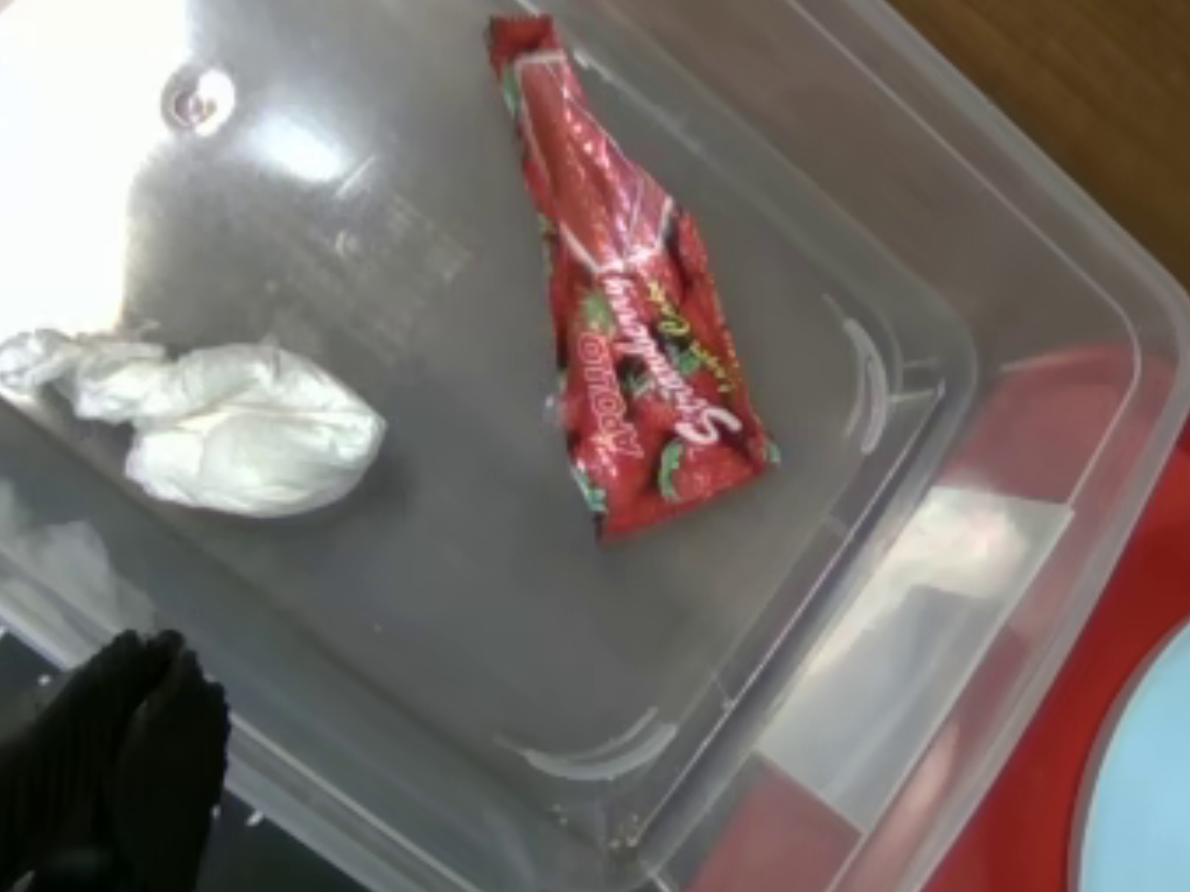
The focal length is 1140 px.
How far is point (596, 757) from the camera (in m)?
0.289
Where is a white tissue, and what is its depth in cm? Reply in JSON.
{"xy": [222, 407], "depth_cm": 24.8}
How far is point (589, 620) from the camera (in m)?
0.293
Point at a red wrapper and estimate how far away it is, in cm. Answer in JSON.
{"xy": [631, 323], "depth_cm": 29.5}
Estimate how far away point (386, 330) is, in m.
0.289
